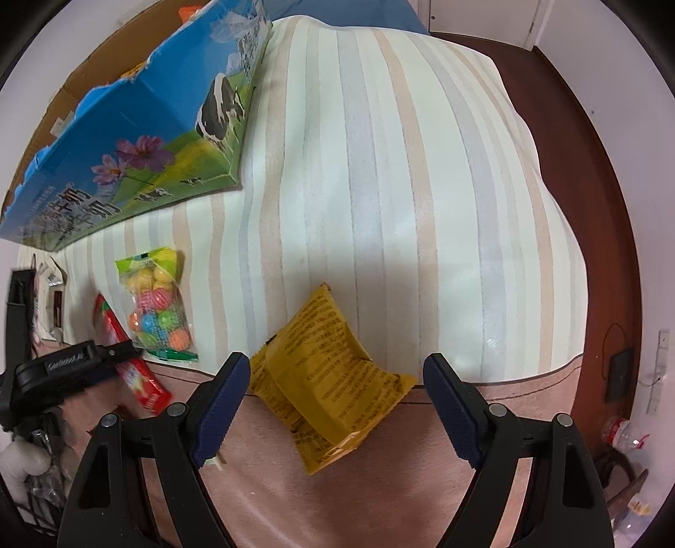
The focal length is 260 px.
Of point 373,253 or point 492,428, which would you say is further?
point 373,253

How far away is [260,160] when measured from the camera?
144mm

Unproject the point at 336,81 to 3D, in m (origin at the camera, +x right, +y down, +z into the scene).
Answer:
(-0.001, -0.140, 0.140)

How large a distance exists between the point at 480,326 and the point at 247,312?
0.429 feet

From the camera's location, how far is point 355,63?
5.55 inches

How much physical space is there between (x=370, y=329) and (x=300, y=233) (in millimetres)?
64

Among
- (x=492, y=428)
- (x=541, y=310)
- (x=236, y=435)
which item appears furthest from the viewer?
(x=236, y=435)

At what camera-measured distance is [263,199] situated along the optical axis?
5.60 inches

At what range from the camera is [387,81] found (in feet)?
0.452

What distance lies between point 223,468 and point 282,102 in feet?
0.904

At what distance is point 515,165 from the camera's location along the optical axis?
126 mm

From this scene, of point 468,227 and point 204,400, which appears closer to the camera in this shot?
point 204,400

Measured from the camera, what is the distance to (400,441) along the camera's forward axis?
0.136 meters

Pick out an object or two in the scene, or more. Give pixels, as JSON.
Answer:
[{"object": "yellow snack packet", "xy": [329, 387]}]

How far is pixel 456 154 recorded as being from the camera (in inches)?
5.11

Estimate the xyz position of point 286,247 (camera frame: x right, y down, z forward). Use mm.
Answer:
(-28, -20, 140)

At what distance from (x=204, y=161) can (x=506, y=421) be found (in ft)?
0.580

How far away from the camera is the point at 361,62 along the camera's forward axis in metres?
0.141
